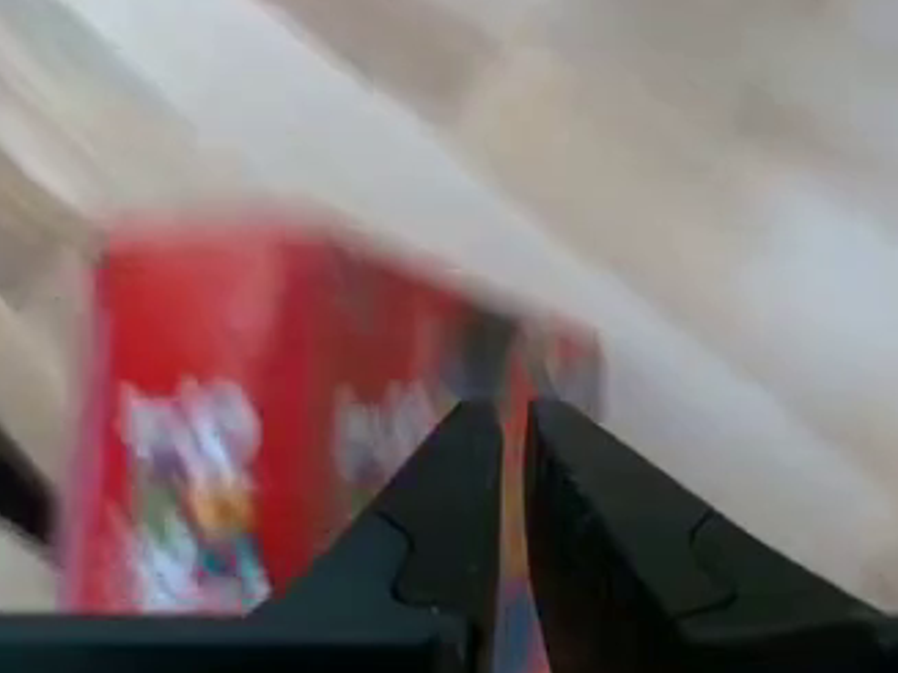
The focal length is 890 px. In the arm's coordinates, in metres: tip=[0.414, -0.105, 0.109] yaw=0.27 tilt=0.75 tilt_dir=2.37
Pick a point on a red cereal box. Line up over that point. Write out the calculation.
Red cereal box: at (218, 418)
Where the gripper would land: (676, 478)
Gap right in the picture ≈ -0.025 m
Gap up in the picture ≈ 0.001 m
Picture right, in the arm's axes = (cos(yaw), sin(yaw)) = (cos(0.27), sin(0.27)) = (0.964, 0.267)
Picture up, in the arm's axes = (-sin(yaw), cos(yaw)) = (-0.267, 0.964)
Move = gap right × picture right + gap up × picture up = -0.025 × (0.964, 0.267) + 0.001 × (-0.267, 0.964) = (-0.024, -0.006) m
Target = tip + move = (0.414, -0.105) + (-0.024, -0.006) = (0.390, -0.111) m
Distance to move = √((-0.024)² + (-0.006)²) = 0.025 m
Lined up already (within 0.02 m)? 0.025 ≥ 0.02, so no
